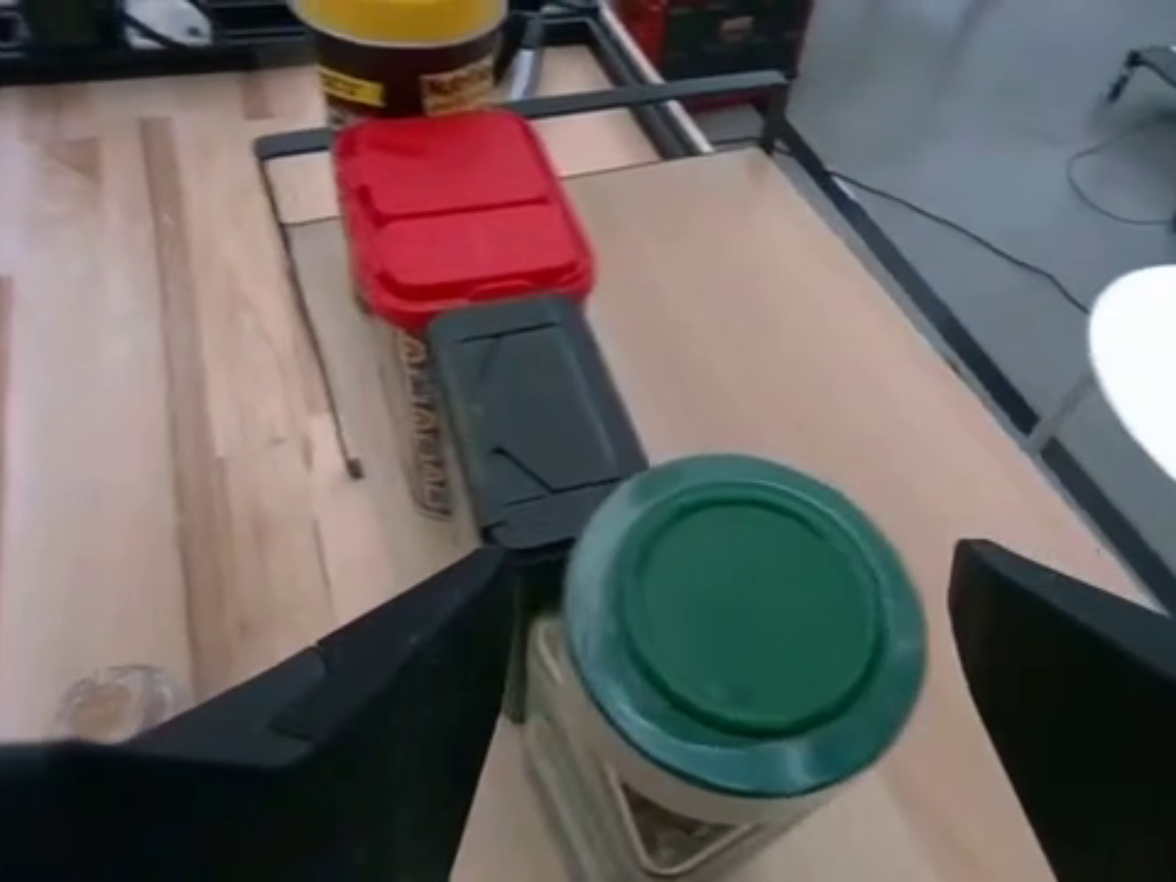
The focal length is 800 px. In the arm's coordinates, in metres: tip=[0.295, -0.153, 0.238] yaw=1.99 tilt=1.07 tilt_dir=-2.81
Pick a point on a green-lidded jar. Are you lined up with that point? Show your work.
Green-lidded jar: pixel (738, 618)
Spot straight below the gripper: (742, 580)
Offset right in the image ≈ -0.004 m
Offset up in the image ≈ -0.011 m
Image right, in the arm's axes = (cos(yaw), sin(yaw)) = (cos(1.99), sin(1.99)) = (-0.407, 0.913)
Image up, in the arm's axes = (-sin(yaw), cos(yaw)) = (-0.913, -0.407)
Move = offset right · image right + offset up · image up = -0.004 · (-0.407, 0.913) + (-0.011) · (-0.913, -0.407) = (0.012, 0.001) m
New position = tip + move = (0.295, -0.153) + (0.012, 0.001) = (0.307, -0.152) m
Length of the move = √(0.012² + 0.001²) = 0.012 m
Lined up (within 0.02 m)? 0.012 < 0.02, so yes
